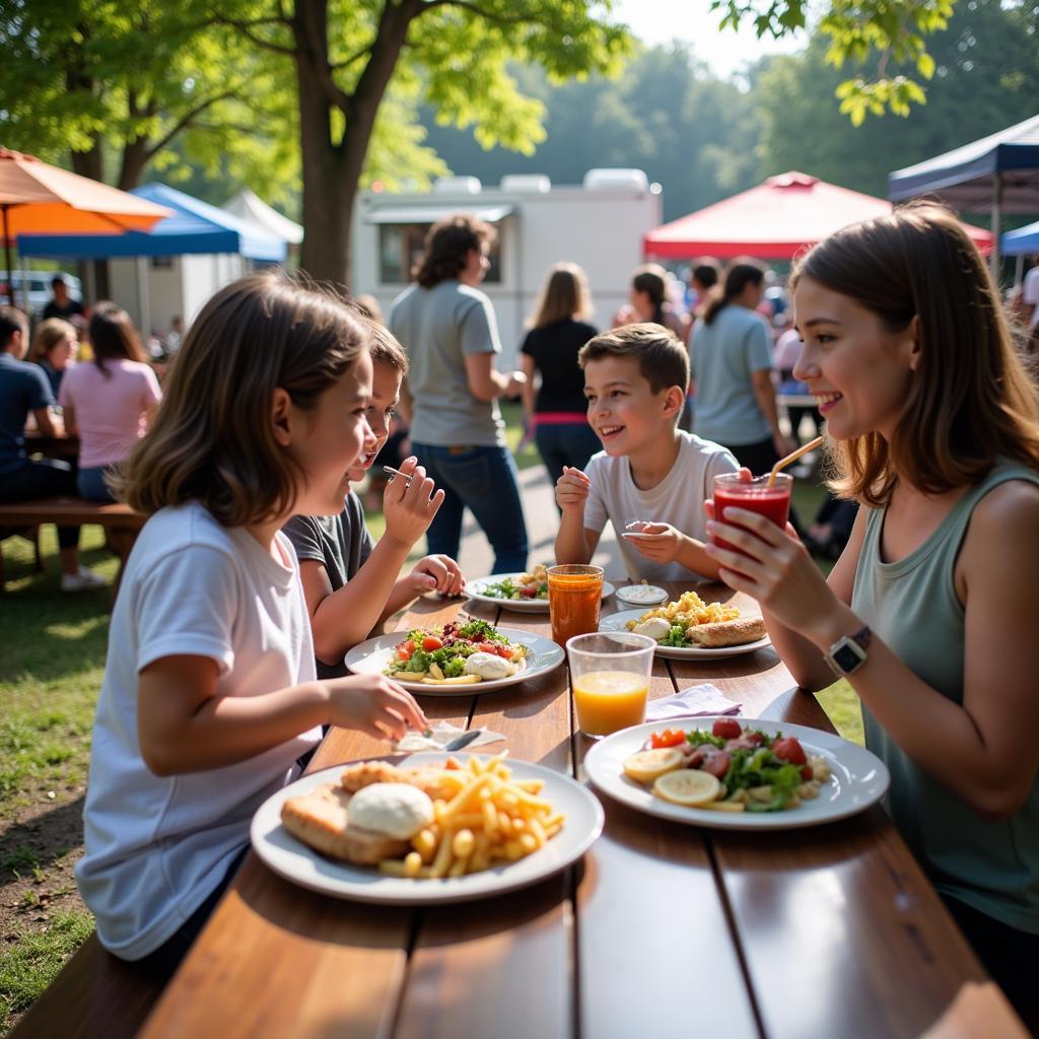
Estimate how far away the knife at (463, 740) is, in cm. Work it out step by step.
Opposite edges: (445, 750), (482, 729)
Real size parallel to the image plane ≈ 8.4 cm
Size in pixels = √((482 - 445)² + (750 - 729)²) = 43 px
Focal length ≈ 1030 px
Distance from the camera = focal length × real size / size in pixels = 1030 × 8.4 / 43 = 201.2 cm
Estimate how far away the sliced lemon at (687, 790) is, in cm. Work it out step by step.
Opposite edges: (653, 783), (722, 792)
Real size parallel to the image plane ≈ 11.7 cm
Size in pixels = √((722 - 653)² + (792 - 783)²) = 70 px
Distance from the camera = focal length × real size / size in pixels = 1030 × 11.7 / 70 = 172.2 cm
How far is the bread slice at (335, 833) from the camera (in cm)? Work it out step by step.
Opposite edges: (298, 796), (378, 865)
Real size parallel to the image plane ≈ 16.1 cm
Size in pixels = √((378 - 298)² + (865 - 796)²) = 106 px
Distance from the camera = focal length × real size / size in pixels = 1030 × 16.1 / 106 = 156.4 cm
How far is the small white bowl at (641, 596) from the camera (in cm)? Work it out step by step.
Opposite edges: (615, 595), (668, 595)
Real size parallel to the image plane ≈ 16.2 cm
Size in pixels = 668 - 615 = 53 px
Distance from the camera = focal length × real size / size in pixels = 1030 × 16.2 / 53 = 314.8 cm
